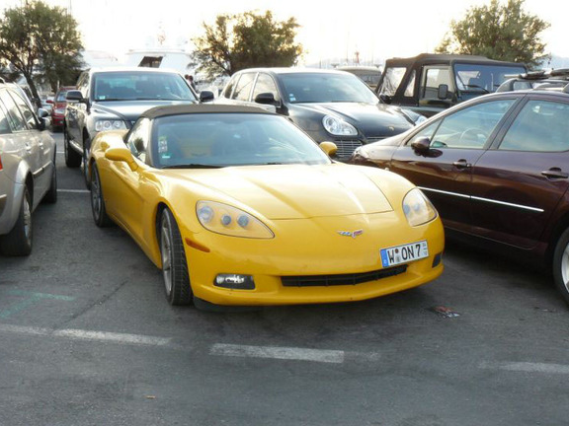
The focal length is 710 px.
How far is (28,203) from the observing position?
6.28m

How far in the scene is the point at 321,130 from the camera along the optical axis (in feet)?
30.8

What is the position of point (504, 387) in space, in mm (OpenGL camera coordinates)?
(1080, -857, -3495)

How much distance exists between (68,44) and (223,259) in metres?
41.9

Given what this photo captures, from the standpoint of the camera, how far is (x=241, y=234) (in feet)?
13.9

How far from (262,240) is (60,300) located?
165 cm

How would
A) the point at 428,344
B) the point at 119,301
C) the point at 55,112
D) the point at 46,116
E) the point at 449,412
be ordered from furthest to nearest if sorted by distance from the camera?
the point at 55,112 → the point at 46,116 → the point at 119,301 → the point at 428,344 → the point at 449,412

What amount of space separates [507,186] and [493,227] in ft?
1.14

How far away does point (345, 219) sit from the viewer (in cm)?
439

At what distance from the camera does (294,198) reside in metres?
4.55

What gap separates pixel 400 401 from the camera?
131 inches

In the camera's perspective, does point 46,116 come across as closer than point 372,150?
No

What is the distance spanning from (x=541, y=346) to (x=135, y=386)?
89.9 inches

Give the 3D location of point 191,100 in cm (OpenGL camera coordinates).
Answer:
(-144, 175, -1098)

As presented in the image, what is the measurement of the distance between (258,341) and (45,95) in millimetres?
39607

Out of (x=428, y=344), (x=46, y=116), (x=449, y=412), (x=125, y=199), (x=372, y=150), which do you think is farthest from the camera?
(x=46, y=116)

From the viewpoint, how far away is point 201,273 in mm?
4291

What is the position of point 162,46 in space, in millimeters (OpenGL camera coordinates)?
(-8945, 12205, -52057)

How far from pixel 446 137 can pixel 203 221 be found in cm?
263

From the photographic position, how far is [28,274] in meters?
5.58

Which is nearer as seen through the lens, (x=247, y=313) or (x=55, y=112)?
(x=247, y=313)

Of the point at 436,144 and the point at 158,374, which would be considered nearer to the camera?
the point at 158,374

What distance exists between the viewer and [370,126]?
9341 mm
